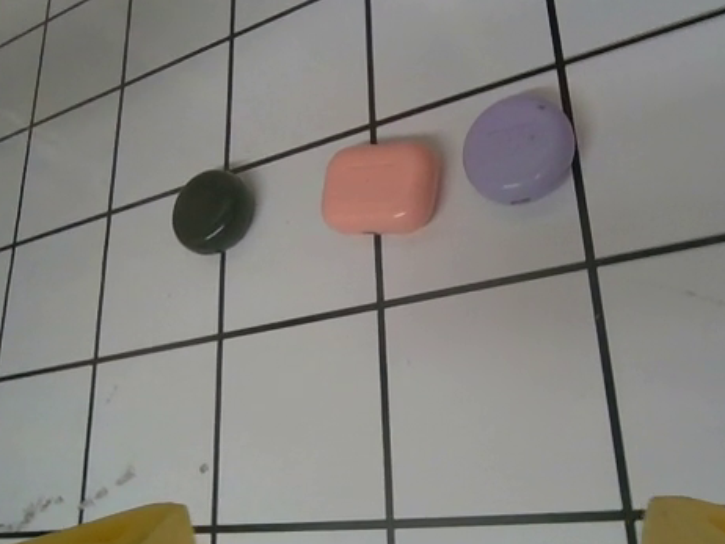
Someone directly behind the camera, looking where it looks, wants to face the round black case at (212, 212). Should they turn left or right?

left

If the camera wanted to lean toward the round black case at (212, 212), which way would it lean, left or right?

left

